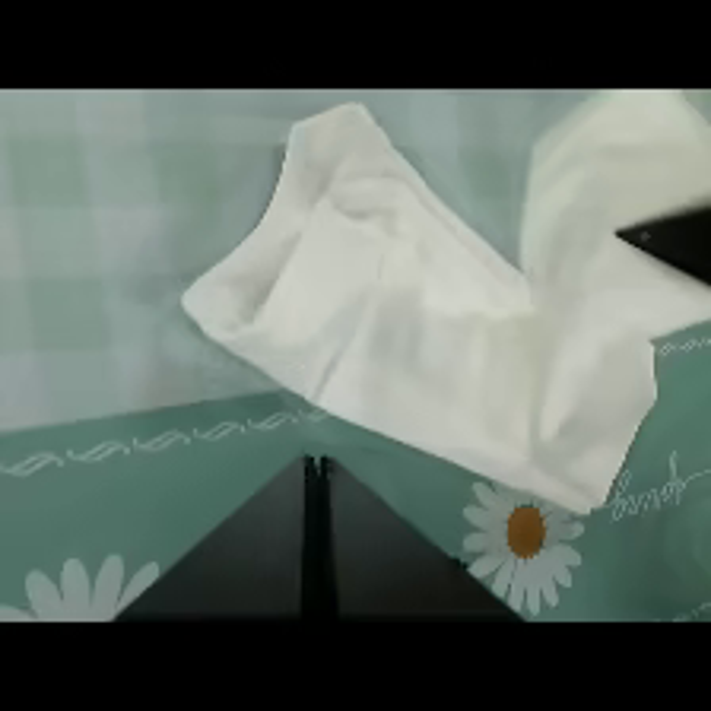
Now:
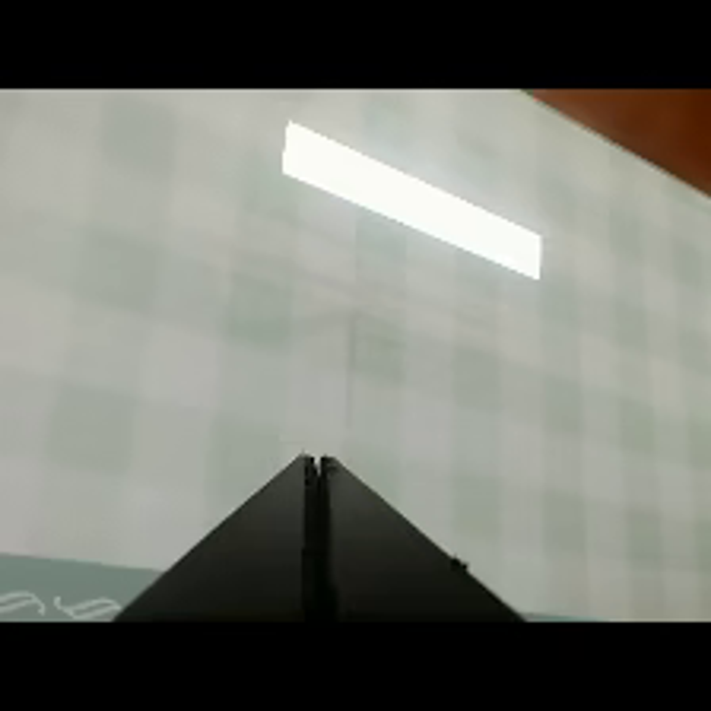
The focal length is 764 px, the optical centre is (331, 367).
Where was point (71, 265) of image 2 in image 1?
out of view
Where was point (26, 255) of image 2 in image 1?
out of view
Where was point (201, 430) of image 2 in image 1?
[18, 301]
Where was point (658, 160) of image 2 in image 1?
out of view
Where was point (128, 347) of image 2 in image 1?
out of view
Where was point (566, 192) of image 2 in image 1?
out of view
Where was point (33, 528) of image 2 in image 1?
out of view
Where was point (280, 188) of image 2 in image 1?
out of view
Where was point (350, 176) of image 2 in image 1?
out of view
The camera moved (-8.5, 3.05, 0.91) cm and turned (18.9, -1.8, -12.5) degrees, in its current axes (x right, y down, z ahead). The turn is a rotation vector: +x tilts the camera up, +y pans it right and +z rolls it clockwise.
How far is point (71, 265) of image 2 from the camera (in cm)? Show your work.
Same point in image 1: out of view, so can't triangulate
Estimated depth: about 36.3 cm
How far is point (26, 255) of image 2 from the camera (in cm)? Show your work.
Same point in image 1: out of view, so can't triangulate
Estimated depth: about 35.2 cm
